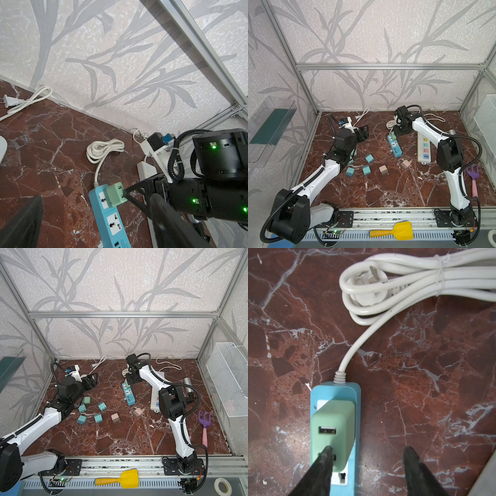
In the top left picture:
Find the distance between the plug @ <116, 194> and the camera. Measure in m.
Approx. 0.321 metres.
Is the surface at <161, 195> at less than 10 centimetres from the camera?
No.
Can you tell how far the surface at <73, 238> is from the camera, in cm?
Approx. 26.6 centimetres.
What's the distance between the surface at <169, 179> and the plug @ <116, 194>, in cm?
Approx. 12.2 centimetres.
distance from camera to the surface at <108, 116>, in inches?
Approx. 24.3 inches.
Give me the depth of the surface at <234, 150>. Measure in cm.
Approx. 22.4 centimetres.
